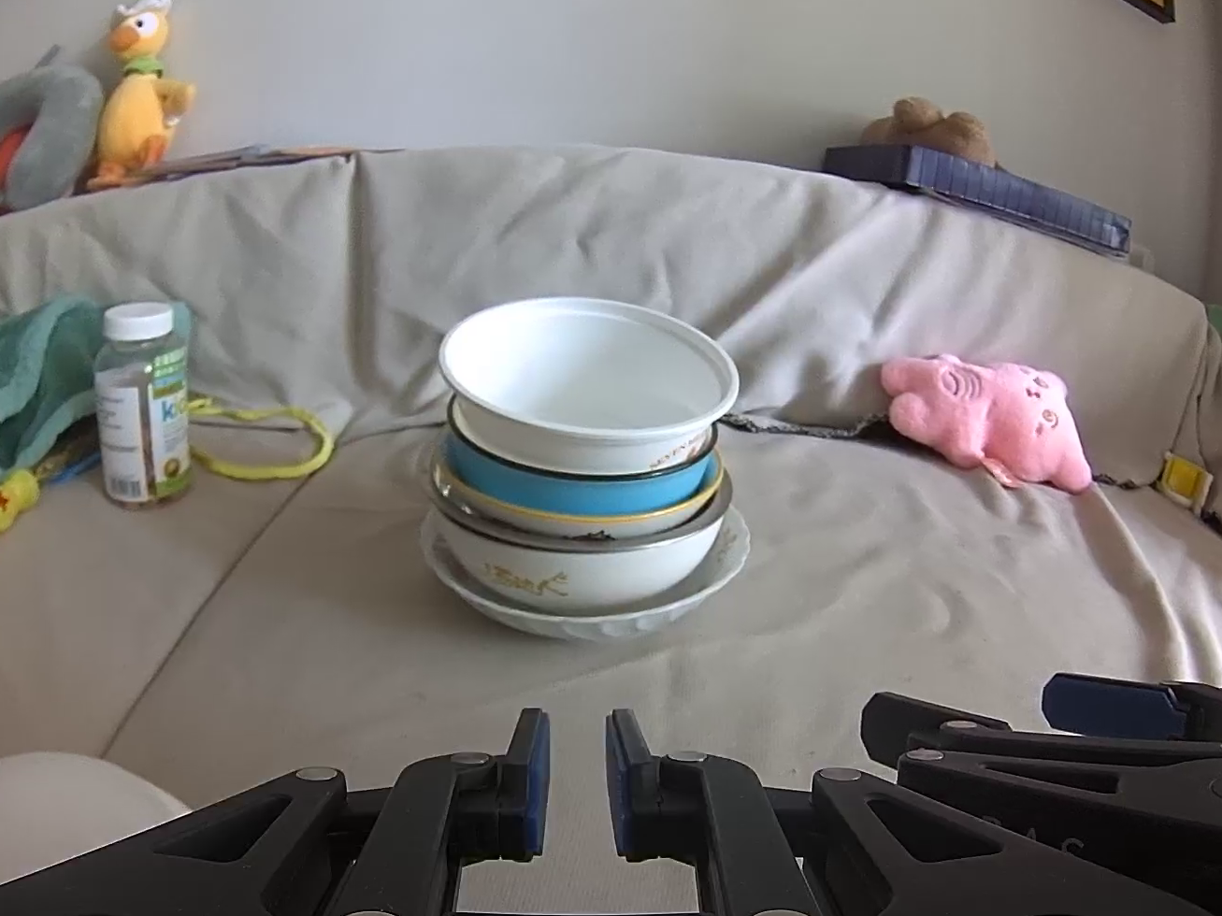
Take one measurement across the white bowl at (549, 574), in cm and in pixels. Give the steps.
True size ≈ 13.2 cm
Edge pixels: (451, 551), (711, 543)
Apparent size = √((711 − 451)² + (551 − 543)²) = 260 px
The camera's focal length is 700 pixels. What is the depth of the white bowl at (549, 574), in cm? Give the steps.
Distance = focal length × true size ÷ apparent size = 700 × 13.2 ÷ 260 = 35.5 cm
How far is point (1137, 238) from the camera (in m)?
0.793
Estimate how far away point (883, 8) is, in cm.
68.9
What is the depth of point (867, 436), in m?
0.682
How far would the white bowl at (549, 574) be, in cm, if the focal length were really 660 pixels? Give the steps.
Distance = focal length × true size ÷ apparent size = 660 × 13.2 ÷ 260 = 33.5 cm
